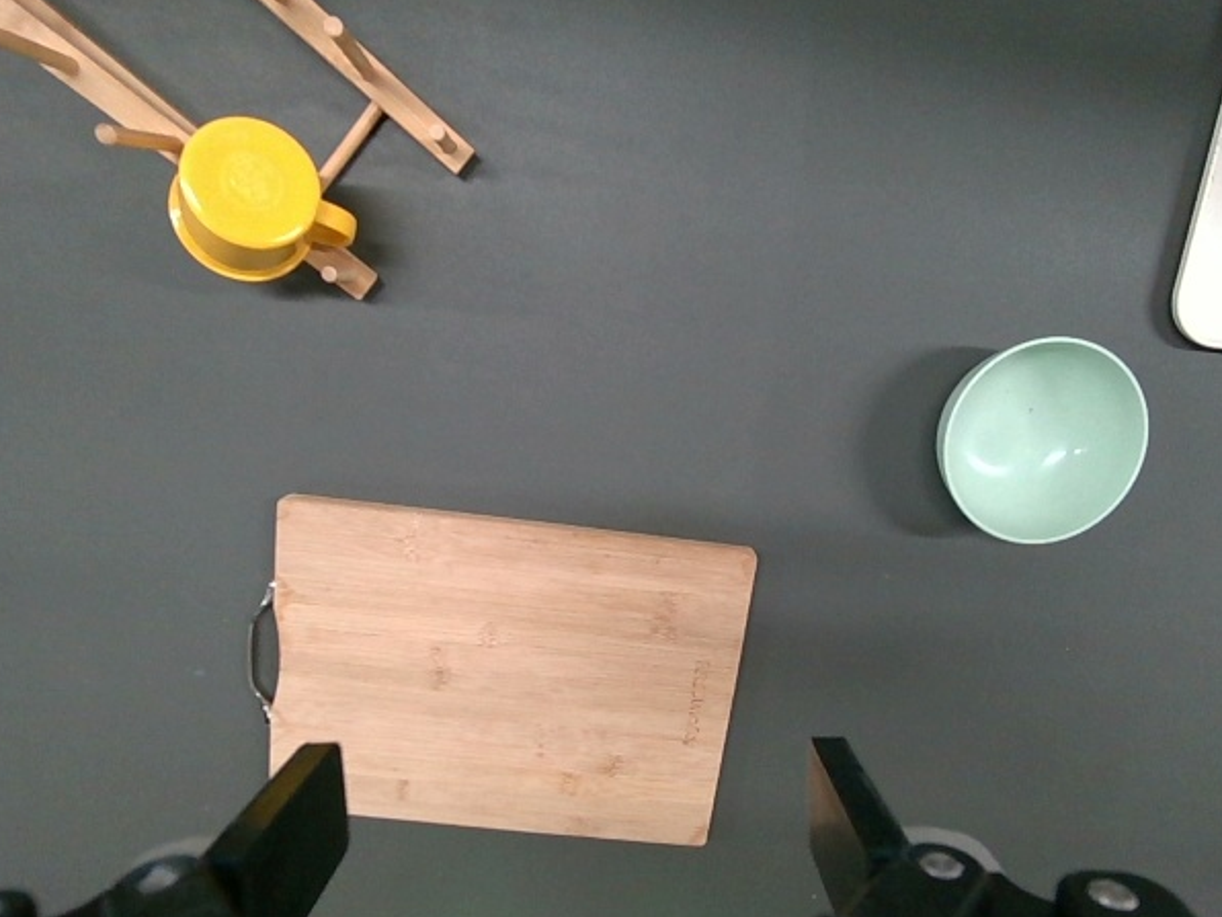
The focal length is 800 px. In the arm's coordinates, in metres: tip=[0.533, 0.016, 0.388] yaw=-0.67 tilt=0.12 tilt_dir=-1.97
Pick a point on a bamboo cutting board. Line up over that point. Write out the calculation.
Bamboo cutting board: at (511, 675)
Spot straight below the gripper: (596, 466)
Error right in the picture ≈ -0.064 m
Error up in the picture ≈ -0.149 m
Picture right, in the arm's axes = (cos(yaw), sin(yaw)) = (cos(-0.67), sin(-0.67)) = (0.784, -0.621)
Picture up, in the arm's axes = (-sin(yaw), cos(yaw)) = (0.621, 0.784)
Move = error right * picture right + error up * picture up = -0.064 * (0.784, -0.621) + (-0.149) * (0.621, 0.784) = (-0.143, -0.077) m
Target = tip + move = (0.533, 0.016) + (-0.143, -0.077) = (0.390, -0.061) m
Distance to move = sqrt((-0.143)^2 + (-0.077)^2) = 0.162 m
Lined up already (within 0.02 m)? 0.162 >= 0.02, so no
